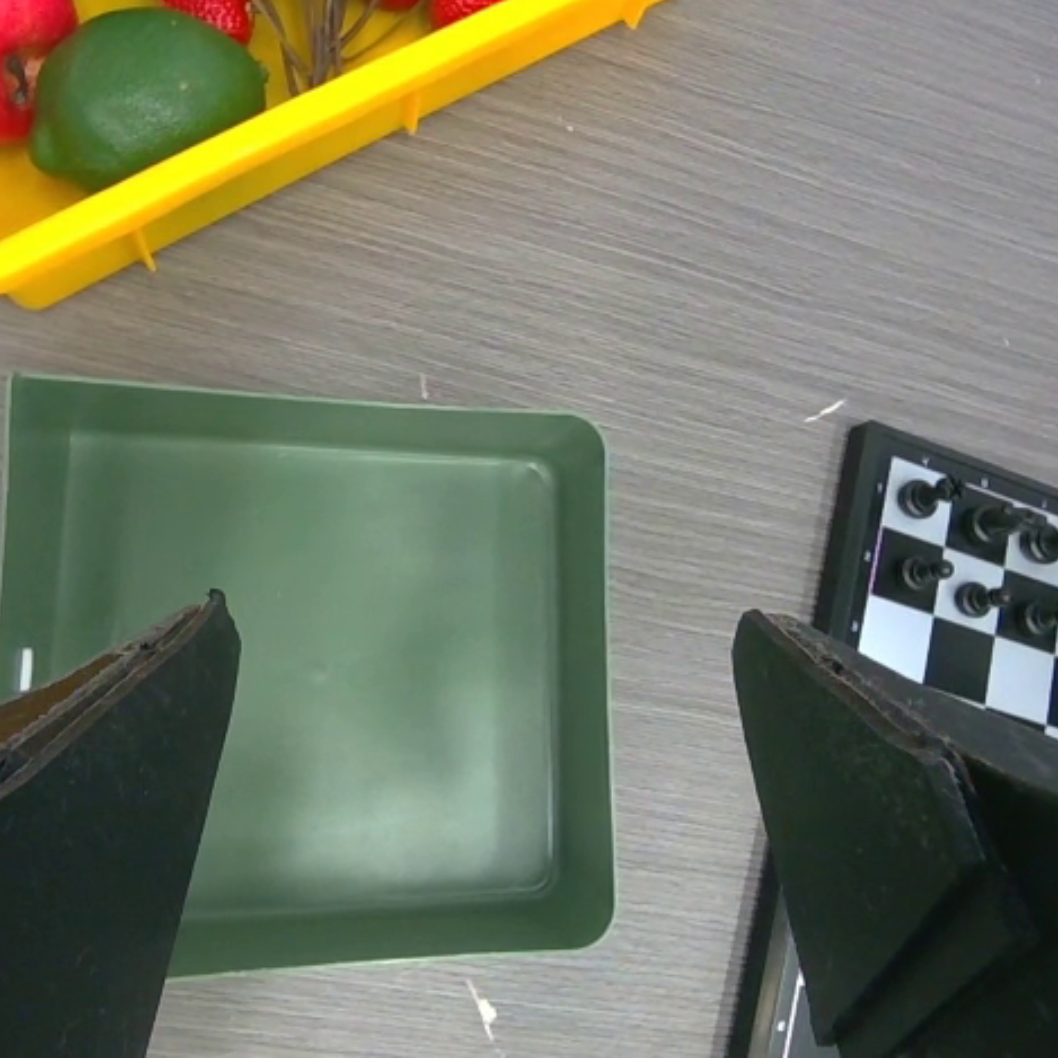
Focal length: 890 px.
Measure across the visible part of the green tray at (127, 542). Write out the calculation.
True size ≈ 18.3 cm
Edge pixels: (291, 397), (302, 963)
Size in pixels = sqrt((302 - 291)^2 + (963 - 397)^2) = 566 px
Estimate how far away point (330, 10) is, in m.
0.353
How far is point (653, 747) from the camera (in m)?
0.359
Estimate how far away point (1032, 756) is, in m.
0.082
